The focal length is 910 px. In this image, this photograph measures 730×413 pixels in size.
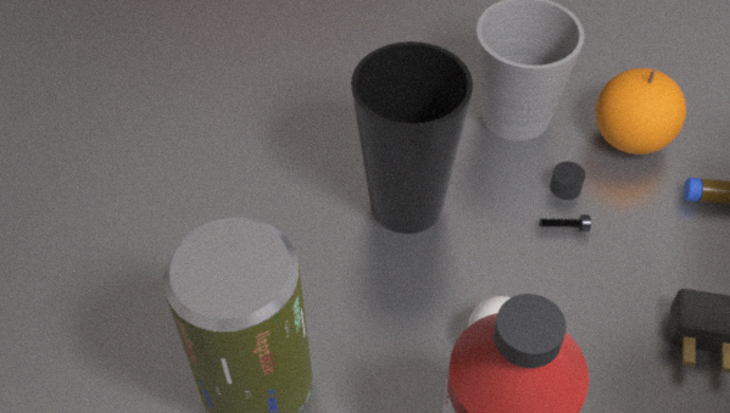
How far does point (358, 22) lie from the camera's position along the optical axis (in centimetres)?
72.9

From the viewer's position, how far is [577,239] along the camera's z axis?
1.954 ft

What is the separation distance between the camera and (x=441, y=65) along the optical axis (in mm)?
547

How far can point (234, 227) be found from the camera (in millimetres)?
453

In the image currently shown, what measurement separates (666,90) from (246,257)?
0.321m

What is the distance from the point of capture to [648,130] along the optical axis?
0.602m

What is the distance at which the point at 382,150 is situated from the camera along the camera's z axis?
0.530 meters

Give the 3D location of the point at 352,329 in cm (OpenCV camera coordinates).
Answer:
(-0.7, 7.5, 55.6)

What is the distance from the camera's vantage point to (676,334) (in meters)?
0.535

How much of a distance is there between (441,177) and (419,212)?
0.034 m

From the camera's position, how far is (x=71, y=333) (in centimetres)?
55.6

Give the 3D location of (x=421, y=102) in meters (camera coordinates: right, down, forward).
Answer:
(0.036, -0.066, 0.576)
